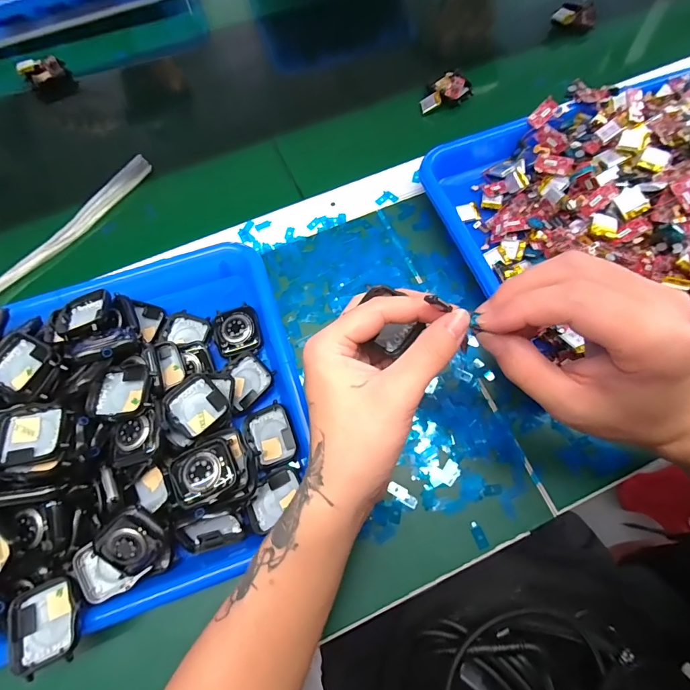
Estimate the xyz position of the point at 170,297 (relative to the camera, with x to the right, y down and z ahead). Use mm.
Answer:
(-152, -41, 337)

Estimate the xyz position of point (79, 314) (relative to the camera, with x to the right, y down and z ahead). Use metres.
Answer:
(-0.214, -0.025, 0.312)

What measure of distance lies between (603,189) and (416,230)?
0.154 meters

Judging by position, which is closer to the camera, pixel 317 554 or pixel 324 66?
pixel 317 554

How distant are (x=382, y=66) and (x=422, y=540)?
2.177 ft

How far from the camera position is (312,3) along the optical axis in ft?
1.900

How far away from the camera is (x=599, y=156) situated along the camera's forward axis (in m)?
0.338

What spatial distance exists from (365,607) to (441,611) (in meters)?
0.113

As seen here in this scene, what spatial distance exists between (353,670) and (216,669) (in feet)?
0.835

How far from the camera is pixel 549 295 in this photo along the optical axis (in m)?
0.172

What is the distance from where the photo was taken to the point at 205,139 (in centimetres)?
102.5

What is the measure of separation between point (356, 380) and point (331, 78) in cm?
62.0

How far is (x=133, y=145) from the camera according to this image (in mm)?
946

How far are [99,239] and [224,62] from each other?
697 millimetres

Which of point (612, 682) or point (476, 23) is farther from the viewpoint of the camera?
point (476, 23)

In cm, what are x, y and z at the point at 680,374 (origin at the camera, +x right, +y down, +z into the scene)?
(14.0, 1.2, 16.1)

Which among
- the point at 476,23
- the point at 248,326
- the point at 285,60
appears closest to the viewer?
the point at 248,326

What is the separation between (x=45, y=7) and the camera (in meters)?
0.463

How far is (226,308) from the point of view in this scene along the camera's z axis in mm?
338

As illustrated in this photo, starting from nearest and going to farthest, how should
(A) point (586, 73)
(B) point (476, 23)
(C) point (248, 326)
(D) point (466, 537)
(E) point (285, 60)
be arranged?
1. (D) point (466, 537)
2. (C) point (248, 326)
3. (E) point (285, 60)
4. (B) point (476, 23)
5. (A) point (586, 73)

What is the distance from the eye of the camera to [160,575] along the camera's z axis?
26.3 cm

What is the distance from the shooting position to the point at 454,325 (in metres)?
0.204

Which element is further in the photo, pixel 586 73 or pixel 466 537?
pixel 586 73
